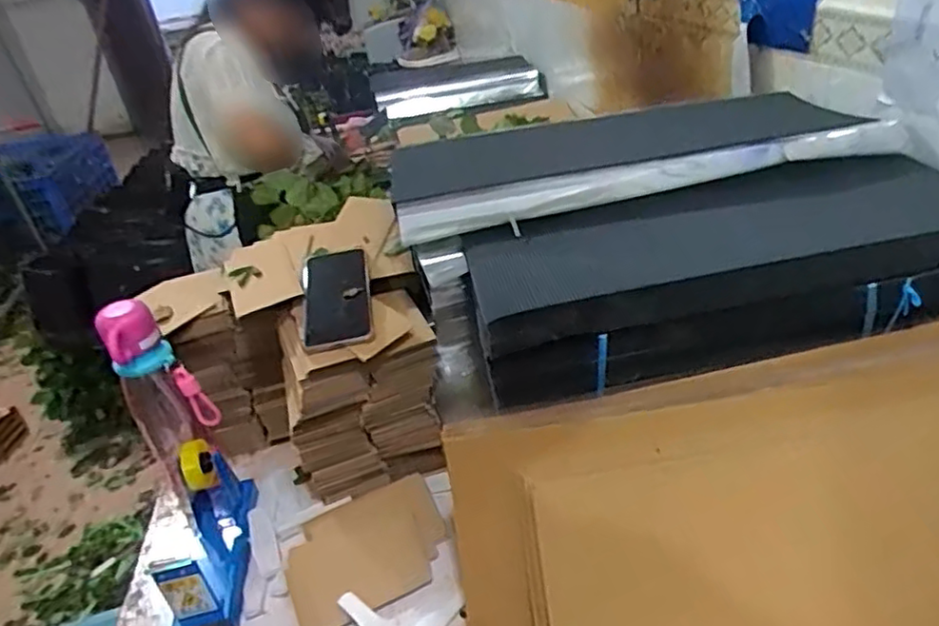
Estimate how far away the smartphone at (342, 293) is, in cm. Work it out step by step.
Edges: (338, 251), (338, 346)
Real size across the view ~ 11.5 cm
Size in pixels = 346 - 251 = 95 px
Focal length ~ 640 px
Distance = focal length * real size / size in pixels = 640 * 11.5 / 95 = 77.5 cm
